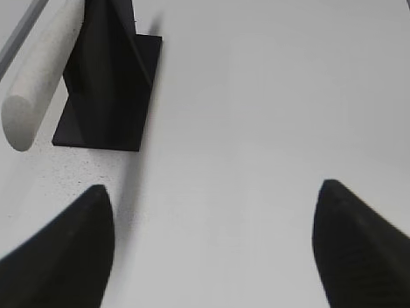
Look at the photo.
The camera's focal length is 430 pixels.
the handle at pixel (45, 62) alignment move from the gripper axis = Left: 0.097 m; up: 0.002 m
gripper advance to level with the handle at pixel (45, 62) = 0.147 m
